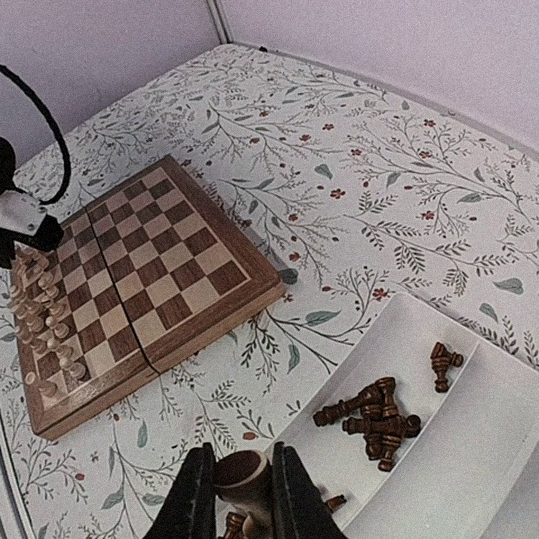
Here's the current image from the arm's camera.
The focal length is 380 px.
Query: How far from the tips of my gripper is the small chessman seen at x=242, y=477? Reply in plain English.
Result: The small chessman seen at x=242, y=477 sits 1.1 cm from the gripper's fingertips.
